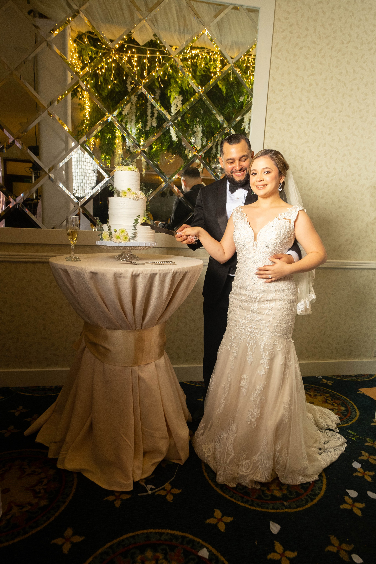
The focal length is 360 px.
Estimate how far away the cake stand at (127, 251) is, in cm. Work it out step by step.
Edges: (95, 244), (156, 245)
True size: about 34.2 cm
Size in pixels = sqrt((156 - 95)^2 + (245 - 244)^2) = 61 px
Depth = focal length * true size / size in pixels = 360 * 34.2 / 61 = 201.8 cm
